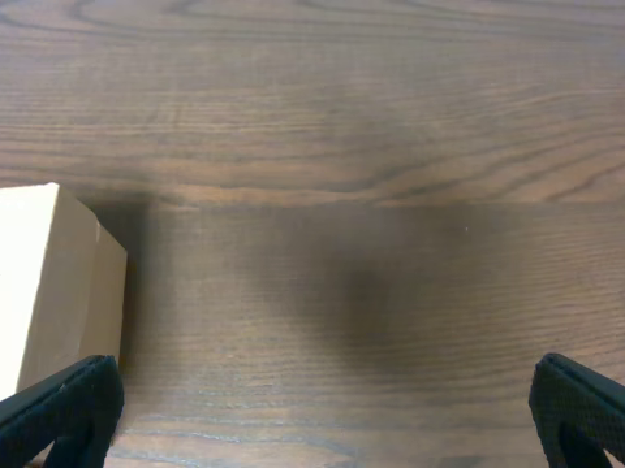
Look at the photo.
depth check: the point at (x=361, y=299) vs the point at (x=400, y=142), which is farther The point at (x=400, y=142)
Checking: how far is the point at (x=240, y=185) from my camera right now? About 13.8 inches
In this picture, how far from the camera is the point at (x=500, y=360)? About 11.3 inches
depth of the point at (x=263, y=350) About 11.4 inches
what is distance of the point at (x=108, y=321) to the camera About 11.0 inches
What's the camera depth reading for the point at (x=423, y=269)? About 12.5 inches
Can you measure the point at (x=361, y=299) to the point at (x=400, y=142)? About 5.9 inches
